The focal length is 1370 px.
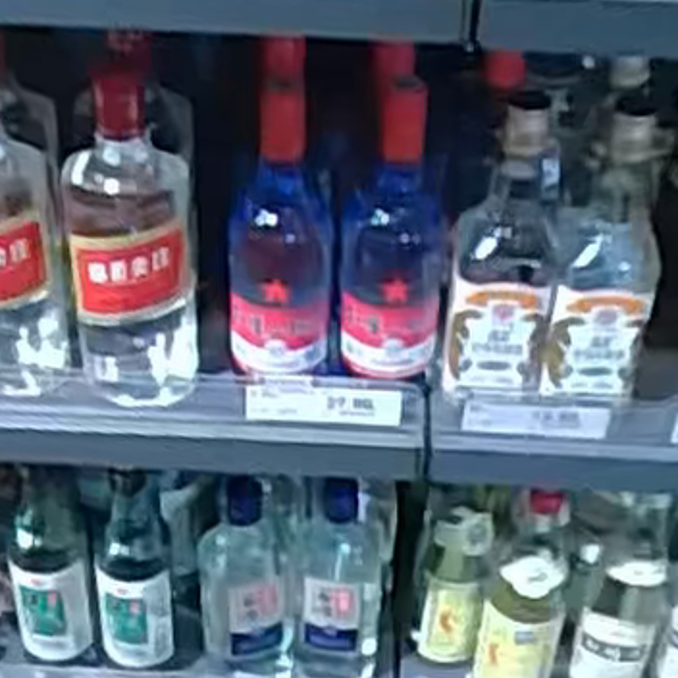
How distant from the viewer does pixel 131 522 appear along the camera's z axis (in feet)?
3.587

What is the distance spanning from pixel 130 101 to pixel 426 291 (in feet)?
0.754

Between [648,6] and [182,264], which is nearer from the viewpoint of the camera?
[648,6]

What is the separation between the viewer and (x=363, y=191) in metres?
0.900

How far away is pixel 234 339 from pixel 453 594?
0.352 meters

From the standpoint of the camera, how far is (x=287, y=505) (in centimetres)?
111.6

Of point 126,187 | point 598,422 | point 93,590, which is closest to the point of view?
point 126,187

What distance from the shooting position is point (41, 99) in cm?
95.6

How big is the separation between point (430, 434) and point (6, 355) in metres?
0.306

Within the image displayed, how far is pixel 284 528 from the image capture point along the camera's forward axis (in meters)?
1.124

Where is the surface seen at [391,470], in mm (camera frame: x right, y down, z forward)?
(38, 95, 981)

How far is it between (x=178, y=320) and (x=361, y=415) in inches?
5.75

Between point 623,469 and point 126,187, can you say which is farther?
point 623,469

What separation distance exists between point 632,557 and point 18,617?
1.733ft

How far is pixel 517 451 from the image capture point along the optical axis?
968 millimetres

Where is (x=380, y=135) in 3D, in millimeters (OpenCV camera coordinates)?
(26, -130, 883)

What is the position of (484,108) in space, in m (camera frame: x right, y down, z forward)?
(0.115, -0.181, 1.088)

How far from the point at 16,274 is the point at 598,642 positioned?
1.853 ft

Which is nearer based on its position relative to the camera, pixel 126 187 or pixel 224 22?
pixel 224 22

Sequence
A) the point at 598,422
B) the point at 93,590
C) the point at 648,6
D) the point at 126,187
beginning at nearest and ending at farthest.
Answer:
the point at 648,6 → the point at 126,187 → the point at 598,422 → the point at 93,590

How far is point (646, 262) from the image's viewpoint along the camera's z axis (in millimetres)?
891

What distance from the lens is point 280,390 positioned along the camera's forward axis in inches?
37.71

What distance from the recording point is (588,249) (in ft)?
2.886
